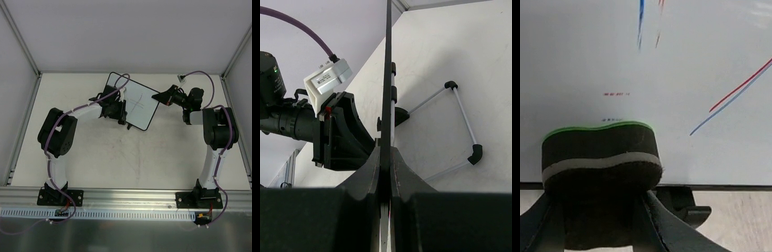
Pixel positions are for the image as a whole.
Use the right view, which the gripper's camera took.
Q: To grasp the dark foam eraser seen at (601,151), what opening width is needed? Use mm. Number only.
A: 23
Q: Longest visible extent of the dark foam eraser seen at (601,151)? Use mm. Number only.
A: 39
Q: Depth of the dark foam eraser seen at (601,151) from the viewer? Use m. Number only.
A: 0.11
